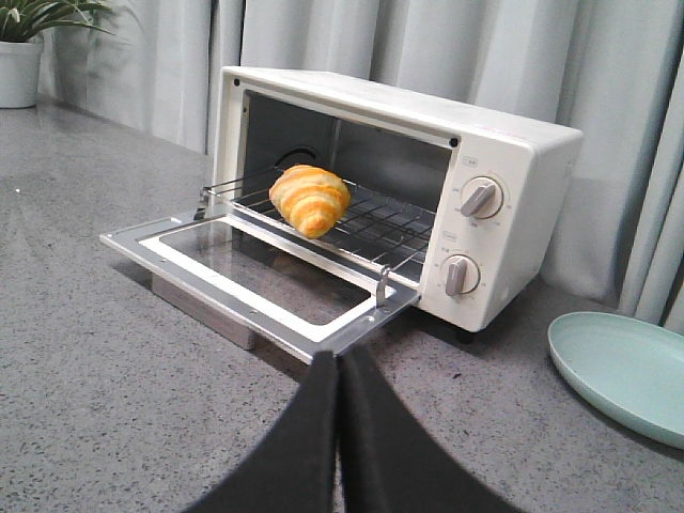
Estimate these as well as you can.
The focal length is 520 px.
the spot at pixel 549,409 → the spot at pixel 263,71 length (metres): 0.46
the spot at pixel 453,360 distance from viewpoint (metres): 0.48
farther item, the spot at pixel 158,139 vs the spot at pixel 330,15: spot at pixel 158,139
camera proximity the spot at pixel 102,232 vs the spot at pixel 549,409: spot at pixel 549,409
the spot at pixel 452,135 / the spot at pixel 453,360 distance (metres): 0.20
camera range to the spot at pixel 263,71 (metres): 0.61
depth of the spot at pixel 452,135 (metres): 0.46
